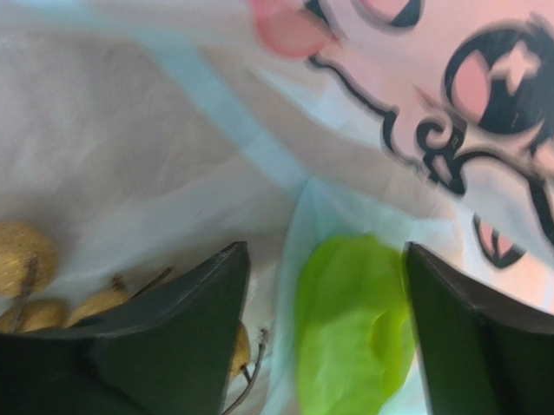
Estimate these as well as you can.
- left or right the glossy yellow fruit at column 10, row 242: left
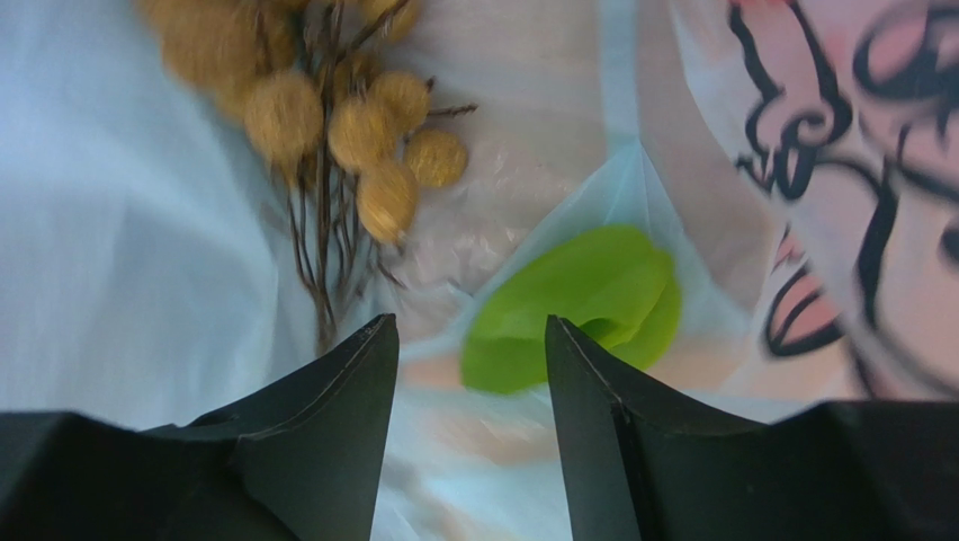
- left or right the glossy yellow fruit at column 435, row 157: left
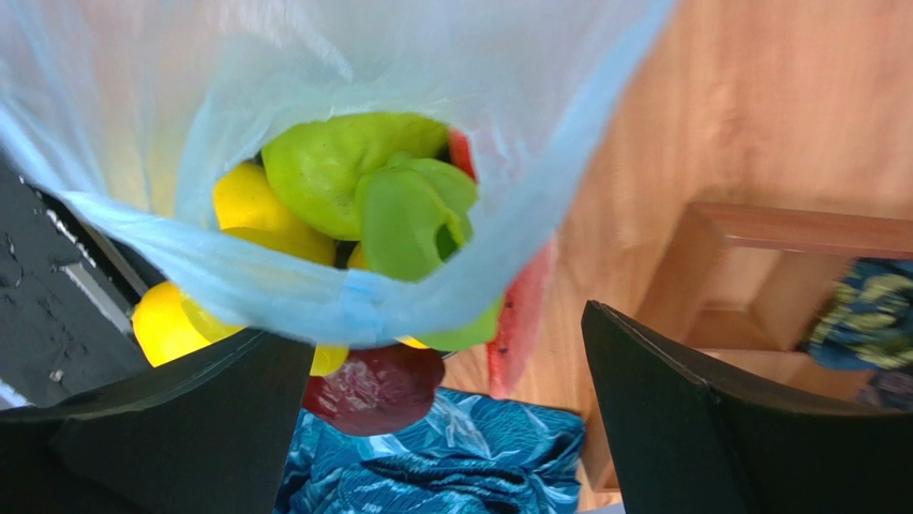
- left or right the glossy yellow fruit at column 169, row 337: left
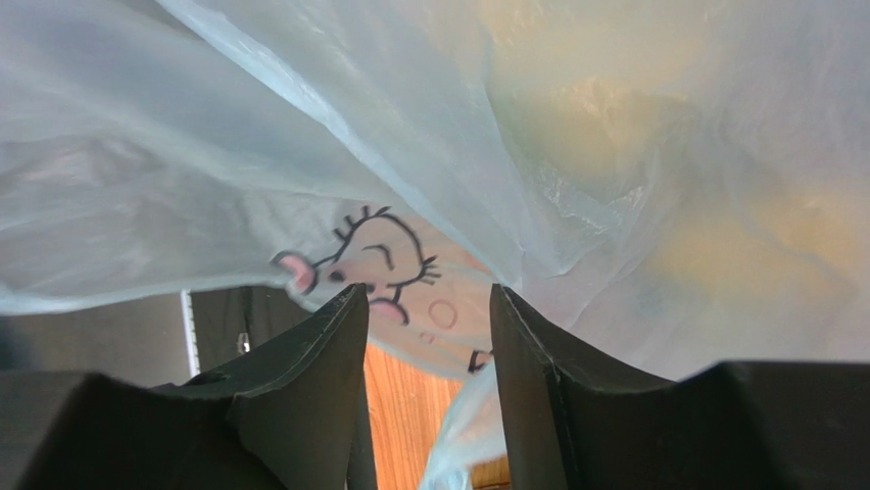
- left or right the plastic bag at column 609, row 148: right
